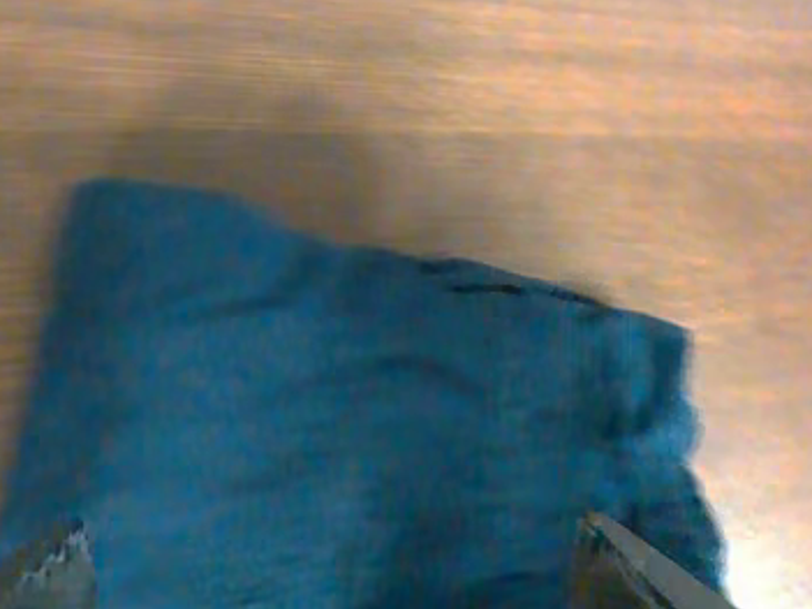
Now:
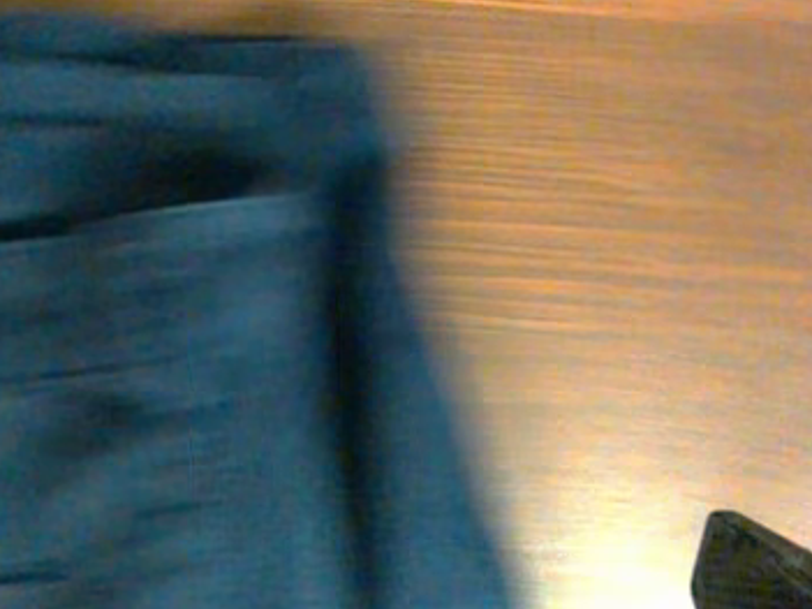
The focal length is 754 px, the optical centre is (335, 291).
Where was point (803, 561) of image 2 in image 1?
on the gripper
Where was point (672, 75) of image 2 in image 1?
out of view
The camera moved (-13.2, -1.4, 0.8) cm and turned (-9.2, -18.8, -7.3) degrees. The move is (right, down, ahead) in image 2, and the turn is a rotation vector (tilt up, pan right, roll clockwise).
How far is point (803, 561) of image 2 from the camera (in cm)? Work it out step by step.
Match in image 1: it moves with the camera, so can't triangulate
Depth ≈ 7.7 cm
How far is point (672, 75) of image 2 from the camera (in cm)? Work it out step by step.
Match in image 1: out of view, so can't triangulate
Depth ≈ 25.0 cm
